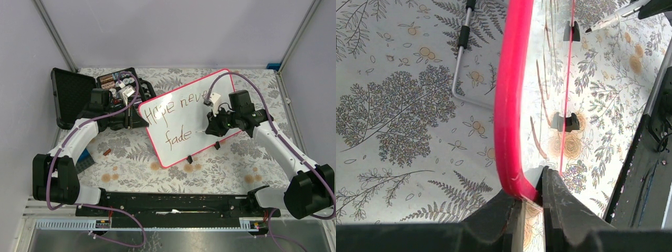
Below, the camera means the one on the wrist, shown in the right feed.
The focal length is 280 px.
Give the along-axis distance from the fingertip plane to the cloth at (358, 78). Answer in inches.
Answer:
5.1 in
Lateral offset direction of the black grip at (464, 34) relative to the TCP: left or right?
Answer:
left
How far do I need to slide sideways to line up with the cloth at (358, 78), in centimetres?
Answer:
16.6 cm left
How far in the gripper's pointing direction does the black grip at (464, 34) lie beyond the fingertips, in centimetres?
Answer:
22.4 cm
